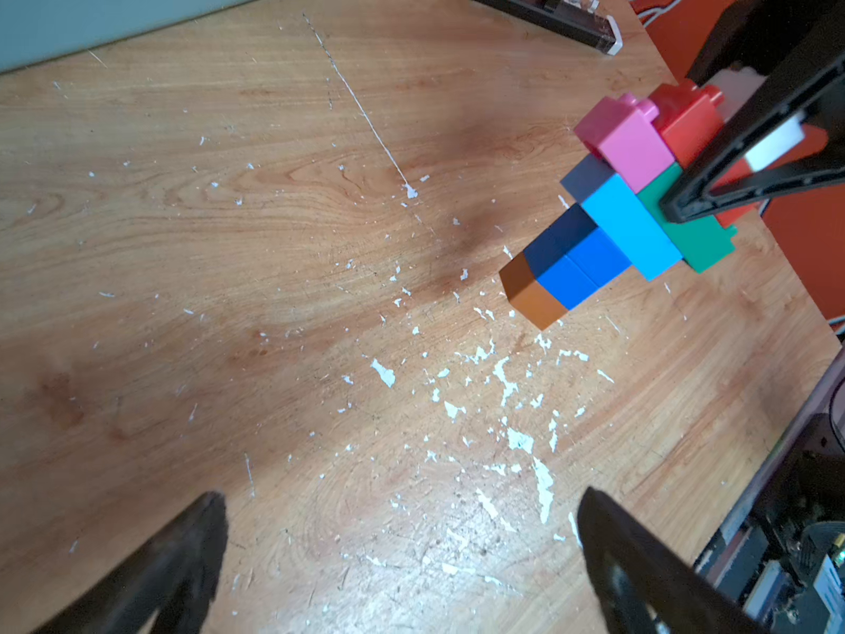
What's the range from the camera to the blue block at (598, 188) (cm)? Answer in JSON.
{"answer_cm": 17}
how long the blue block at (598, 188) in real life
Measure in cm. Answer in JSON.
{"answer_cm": 7}
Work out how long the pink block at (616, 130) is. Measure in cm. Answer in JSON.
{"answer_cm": 4}
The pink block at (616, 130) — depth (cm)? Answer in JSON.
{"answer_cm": 15}
